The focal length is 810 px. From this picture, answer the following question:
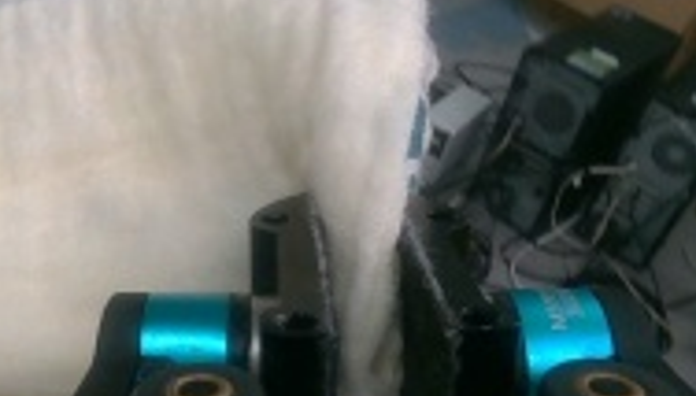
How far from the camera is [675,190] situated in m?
1.568

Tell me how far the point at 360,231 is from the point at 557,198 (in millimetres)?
1570

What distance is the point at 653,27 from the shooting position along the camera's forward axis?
5.699 ft

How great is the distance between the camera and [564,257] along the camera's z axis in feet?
5.383

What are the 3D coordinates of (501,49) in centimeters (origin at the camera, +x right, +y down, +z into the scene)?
(43.1, -42.0, 237.5)

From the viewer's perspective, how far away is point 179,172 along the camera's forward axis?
13.1 centimetres

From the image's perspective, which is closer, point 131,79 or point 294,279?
point 294,279

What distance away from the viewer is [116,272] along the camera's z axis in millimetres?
127

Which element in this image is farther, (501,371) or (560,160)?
(560,160)

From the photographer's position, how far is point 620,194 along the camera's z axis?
5.308 ft

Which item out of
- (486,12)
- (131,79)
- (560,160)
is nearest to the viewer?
(131,79)

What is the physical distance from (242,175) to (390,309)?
0.042 metres

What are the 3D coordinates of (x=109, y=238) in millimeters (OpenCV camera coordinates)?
(-39, 7, 129)

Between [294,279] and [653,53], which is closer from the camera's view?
[294,279]

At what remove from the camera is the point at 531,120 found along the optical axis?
157.6cm

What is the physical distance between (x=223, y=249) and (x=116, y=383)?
0.182ft

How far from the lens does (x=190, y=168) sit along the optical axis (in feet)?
0.428

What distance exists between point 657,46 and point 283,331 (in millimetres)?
1717

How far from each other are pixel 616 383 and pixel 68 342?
84 mm

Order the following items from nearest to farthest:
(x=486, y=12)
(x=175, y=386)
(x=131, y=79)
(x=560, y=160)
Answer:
1. (x=175, y=386)
2. (x=131, y=79)
3. (x=560, y=160)
4. (x=486, y=12)

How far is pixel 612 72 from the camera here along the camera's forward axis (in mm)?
1515

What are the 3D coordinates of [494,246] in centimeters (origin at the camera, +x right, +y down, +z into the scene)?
(28.5, 9.7, 162.9)

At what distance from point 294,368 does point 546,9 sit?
8.872ft
